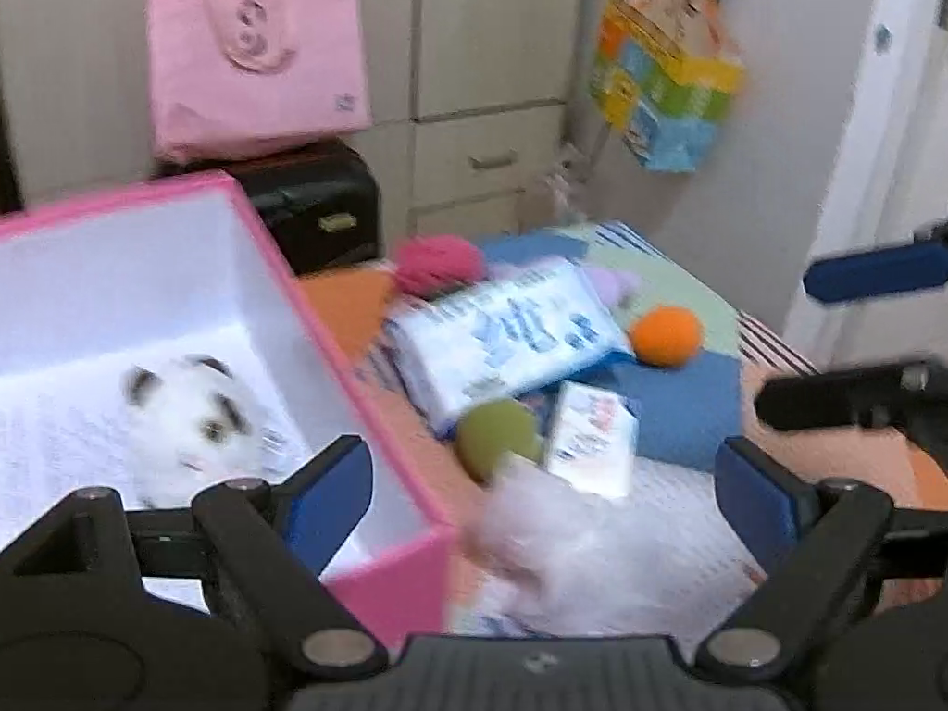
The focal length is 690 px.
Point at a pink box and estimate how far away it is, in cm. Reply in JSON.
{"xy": [379, 576], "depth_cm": 18.1}
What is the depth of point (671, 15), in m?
0.99
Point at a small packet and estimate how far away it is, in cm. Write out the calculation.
Pixel: (594, 435)
Edge pixels: (549, 433), (635, 449)
Span in the image = √((635 - 549)² + (449 - 433)²) = 87 px
Real span ≈ 4.7 cm
Depth = focal length · real span / span in the image = 690 · 4.7 / 87 = 37.3 cm
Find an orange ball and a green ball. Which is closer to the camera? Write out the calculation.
Orange ball: pixel (669, 334), depth ≈ 43.2 cm
Green ball: pixel (497, 435), depth ≈ 34.2 cm
Compare the depths: 34.2 < 43.2
Closer to the camera: green ball
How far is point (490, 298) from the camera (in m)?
0.41
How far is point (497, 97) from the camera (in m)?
1.29
